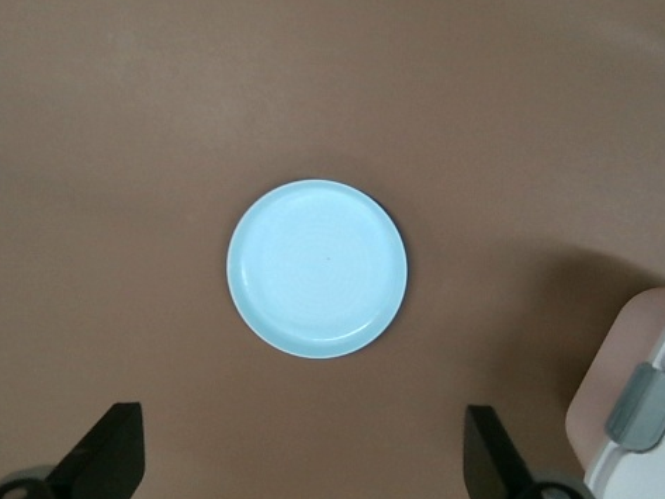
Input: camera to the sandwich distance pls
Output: Not found
